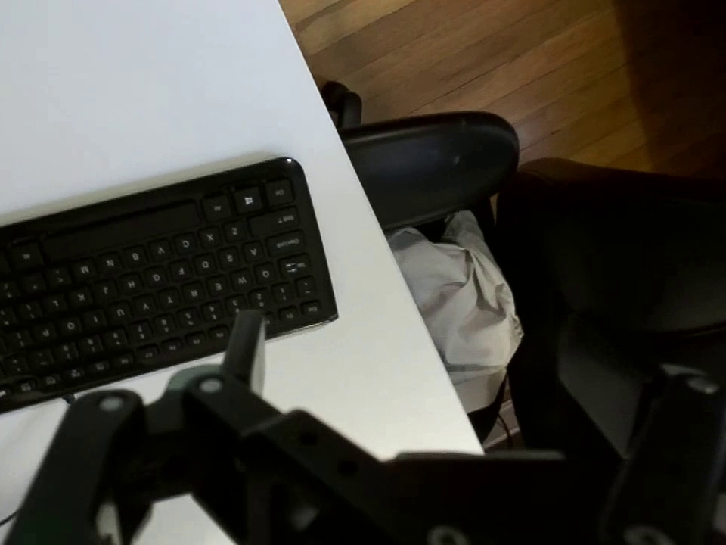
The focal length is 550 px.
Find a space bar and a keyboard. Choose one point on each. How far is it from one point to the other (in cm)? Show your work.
Space bar: at (175, 218), depth: about 40.8 cm
Keyboard: at (1, 319), depth: about 40.4 cm
Gap across the image: about 14.6 cm
Depth gap = 40.8 - 40.4 = 0.4 cm
Distance = sqrt(gap across the image^2 + depth gap^2) = sqrt(14.6^2 + 0.4^2) = 14.6 cm
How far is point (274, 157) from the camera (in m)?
0.421
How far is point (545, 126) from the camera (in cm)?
121.1
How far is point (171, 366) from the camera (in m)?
0.442
